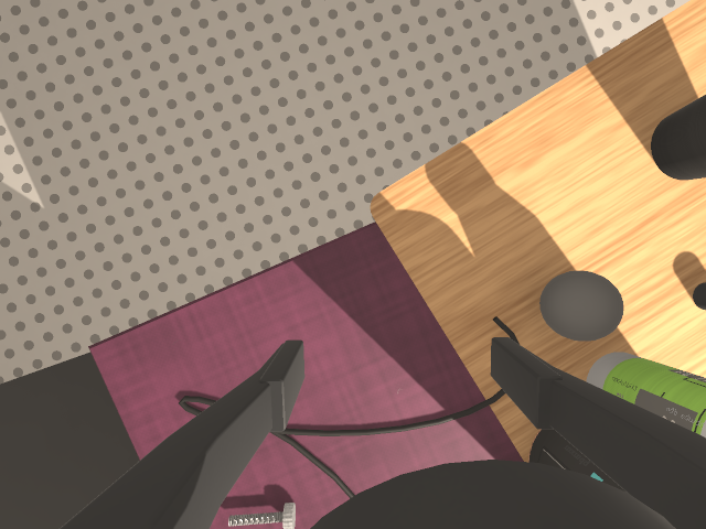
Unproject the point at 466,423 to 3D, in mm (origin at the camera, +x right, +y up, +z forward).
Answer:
(76, -107, 233)

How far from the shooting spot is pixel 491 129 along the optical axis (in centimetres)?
23.1

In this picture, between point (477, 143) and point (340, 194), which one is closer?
point (477, 143)

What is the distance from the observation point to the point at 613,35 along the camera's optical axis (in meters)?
0.91

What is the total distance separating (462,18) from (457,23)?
0.80 inches

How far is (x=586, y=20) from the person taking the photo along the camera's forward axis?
90.5cm

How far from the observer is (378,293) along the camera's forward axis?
0.756 ft

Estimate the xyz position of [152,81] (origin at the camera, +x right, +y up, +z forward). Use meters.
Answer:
(-0.505, 0.463, 0.876)

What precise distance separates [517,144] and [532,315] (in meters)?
0.12

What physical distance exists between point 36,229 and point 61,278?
5.33 inches

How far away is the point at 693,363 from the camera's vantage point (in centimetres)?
23.6

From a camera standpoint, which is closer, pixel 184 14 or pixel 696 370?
pixel 696 370

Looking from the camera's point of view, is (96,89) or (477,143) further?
(96,89)

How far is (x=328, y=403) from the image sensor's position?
23.0 centimetres

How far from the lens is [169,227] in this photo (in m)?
0.88

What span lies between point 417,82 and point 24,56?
38.88 inches

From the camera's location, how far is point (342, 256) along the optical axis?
23.0 cm
